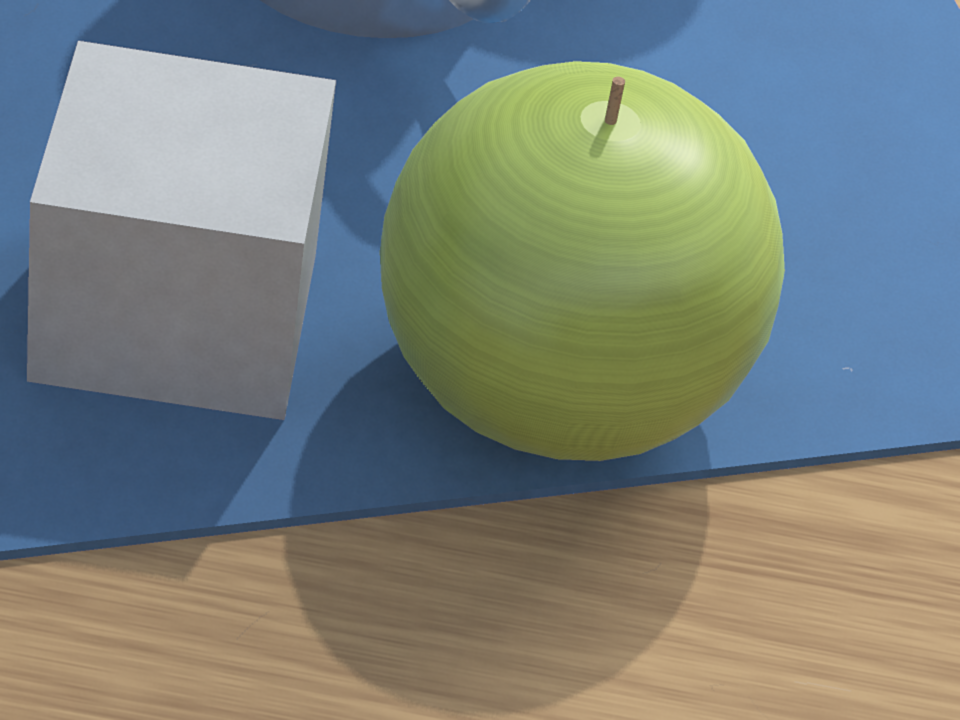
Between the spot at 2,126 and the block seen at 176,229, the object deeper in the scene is the spot at 2,126.
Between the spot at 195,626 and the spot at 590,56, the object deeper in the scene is the spot at 590,56.
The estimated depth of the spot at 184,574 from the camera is 563 millimetres.
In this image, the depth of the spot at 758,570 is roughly 583 millimetres.
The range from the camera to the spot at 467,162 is 553 millimetres.
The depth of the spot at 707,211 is 549 millimetres.
